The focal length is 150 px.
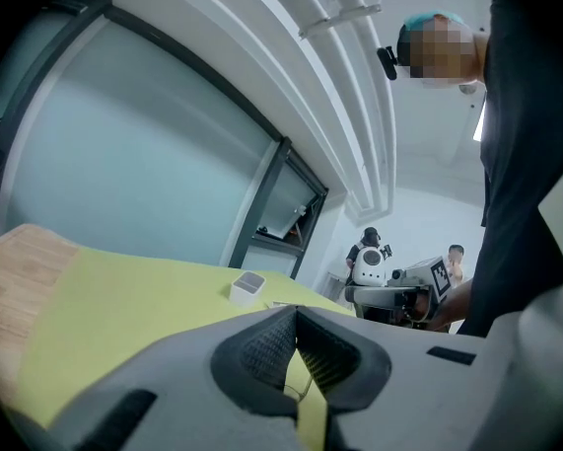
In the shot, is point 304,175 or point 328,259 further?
point 328,259

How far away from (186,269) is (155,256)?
45.3 cm

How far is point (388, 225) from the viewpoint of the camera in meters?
2.073

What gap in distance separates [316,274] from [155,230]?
4.988 feet

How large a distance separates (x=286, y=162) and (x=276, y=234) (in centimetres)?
88.2

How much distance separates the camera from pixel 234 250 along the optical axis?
3.682 ft

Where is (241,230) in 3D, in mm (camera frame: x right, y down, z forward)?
(-313, 37, 1139)

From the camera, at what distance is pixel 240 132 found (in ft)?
3.180

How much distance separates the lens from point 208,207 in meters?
0.967

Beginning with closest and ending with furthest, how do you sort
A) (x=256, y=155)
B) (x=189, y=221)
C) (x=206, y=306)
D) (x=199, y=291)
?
(x=206, y=306)
(x=199, y=291)
(x=189, y=221)
(x=256, y=155)

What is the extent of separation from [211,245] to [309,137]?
109.1 cm

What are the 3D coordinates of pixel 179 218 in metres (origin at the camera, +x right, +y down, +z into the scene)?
(-0.636, -0.049, 0.846)

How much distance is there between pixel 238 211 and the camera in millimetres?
1141

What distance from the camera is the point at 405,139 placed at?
1.899 m

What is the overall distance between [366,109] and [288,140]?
0.652 meters

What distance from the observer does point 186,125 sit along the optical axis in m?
0.719

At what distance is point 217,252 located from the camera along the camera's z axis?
43.03 inches

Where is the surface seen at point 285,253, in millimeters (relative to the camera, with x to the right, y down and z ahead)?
(42, 309, 1643)

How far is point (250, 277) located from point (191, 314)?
281 mm

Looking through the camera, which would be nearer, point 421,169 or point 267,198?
point 267,198

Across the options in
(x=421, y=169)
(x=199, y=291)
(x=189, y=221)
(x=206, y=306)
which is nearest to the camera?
(x=206, y=306)

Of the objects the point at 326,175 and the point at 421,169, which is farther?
the point at 421,169

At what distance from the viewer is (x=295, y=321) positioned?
3.77 inches
